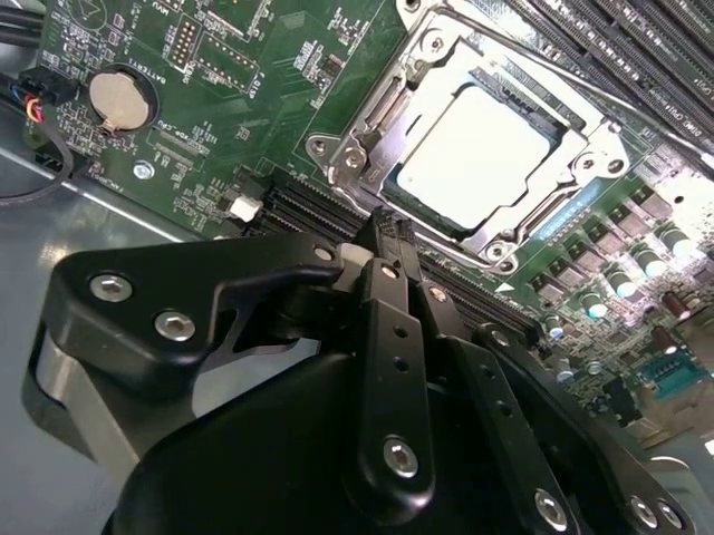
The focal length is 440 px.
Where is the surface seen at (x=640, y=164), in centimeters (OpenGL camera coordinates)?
(10.5, 3.7, -16.1)

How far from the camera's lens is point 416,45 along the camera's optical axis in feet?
0.45

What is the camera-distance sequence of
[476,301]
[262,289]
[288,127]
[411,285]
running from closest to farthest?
[262,289] < [411,285] < [288,127] < [476,301]

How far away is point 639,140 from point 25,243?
0.706 ft

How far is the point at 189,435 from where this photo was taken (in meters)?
0.06

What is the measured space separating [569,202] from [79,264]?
0.538 ft

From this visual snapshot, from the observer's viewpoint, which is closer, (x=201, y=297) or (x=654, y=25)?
(x=201, y=297)

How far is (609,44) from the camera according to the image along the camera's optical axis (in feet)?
0.45

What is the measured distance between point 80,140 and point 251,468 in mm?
158

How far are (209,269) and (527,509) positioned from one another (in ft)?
0.22

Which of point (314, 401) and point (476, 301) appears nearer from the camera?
point (314, 401)

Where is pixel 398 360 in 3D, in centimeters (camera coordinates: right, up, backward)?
(0.8, -1.8, -8.4)

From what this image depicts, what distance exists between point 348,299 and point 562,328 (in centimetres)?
13.8

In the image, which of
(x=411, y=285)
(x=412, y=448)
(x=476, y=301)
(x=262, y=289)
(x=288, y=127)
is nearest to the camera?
(x=412, y=448)

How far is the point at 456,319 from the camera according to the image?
0.386 ft

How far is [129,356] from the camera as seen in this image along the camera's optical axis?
0.213 feet

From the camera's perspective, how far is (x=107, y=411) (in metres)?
0.06

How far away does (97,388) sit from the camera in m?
0.07

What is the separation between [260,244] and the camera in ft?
0.34

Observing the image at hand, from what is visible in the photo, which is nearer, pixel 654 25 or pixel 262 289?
pixel 262 289

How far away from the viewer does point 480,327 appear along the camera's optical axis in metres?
0.12

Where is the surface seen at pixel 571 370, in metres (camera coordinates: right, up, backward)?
(0.112, -0.054, -0.227)

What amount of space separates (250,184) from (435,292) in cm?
7.5
